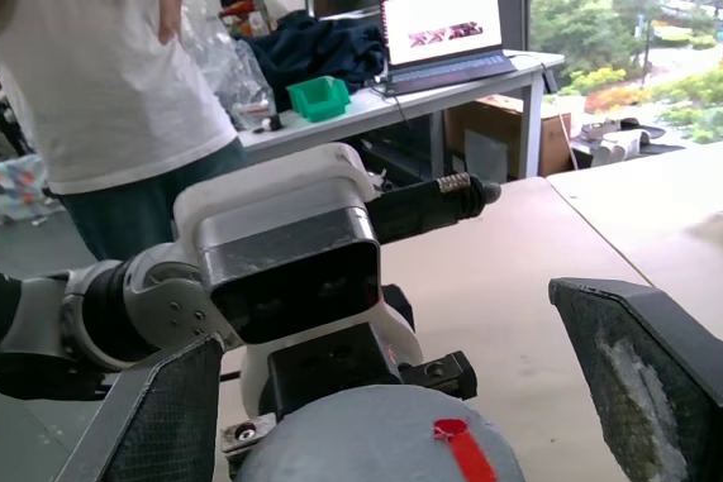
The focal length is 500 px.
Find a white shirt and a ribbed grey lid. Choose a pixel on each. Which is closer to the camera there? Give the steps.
White shirt: at (106, 103), depth ≈ 98.0 cm
Ribbed grey lid: at (374, 481), depth ≈ 8.1 cm
Depths: 8.1 < 98.0
Closer: ribbed grey lid
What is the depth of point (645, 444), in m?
0.072
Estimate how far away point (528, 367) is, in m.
0.357
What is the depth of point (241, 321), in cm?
12.2
